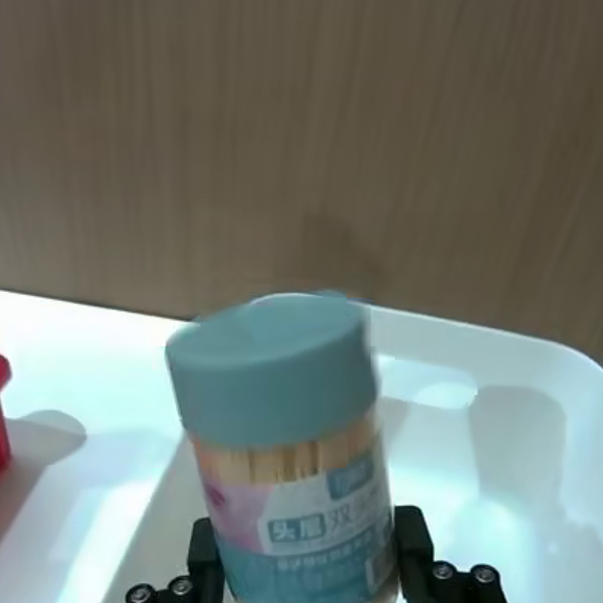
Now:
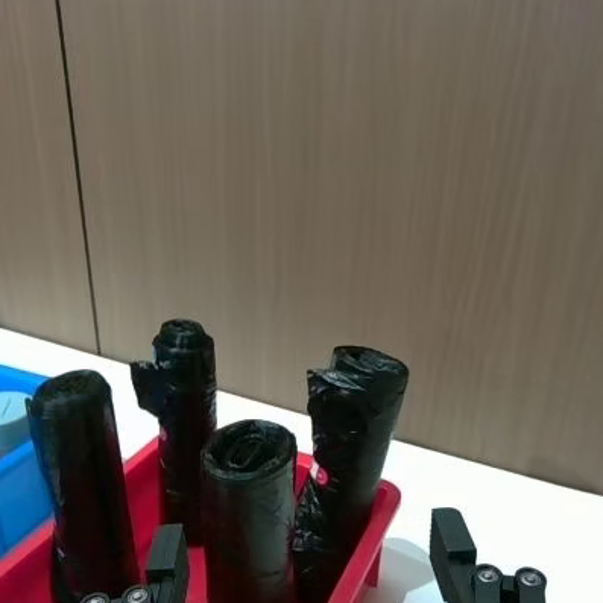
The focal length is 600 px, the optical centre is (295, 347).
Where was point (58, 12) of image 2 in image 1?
out of view
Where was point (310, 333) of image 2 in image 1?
out of view
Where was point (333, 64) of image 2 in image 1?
out of view
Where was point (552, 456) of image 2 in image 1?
[227, 300]
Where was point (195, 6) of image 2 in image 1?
out of view
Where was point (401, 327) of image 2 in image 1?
[43, 170]
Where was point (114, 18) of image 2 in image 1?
out of view
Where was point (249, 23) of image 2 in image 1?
out of view
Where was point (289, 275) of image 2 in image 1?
out of view
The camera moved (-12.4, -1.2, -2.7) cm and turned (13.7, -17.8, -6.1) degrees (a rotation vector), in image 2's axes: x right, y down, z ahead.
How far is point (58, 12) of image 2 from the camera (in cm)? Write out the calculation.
Same point in image 1: out of view, so can't triangulate
Estimated depth ≈ 56.1 cm
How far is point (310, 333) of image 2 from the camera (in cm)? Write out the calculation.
Same point in image 1: out of view, so can't triangulate
Estimated depth ≈ 57.0 cm
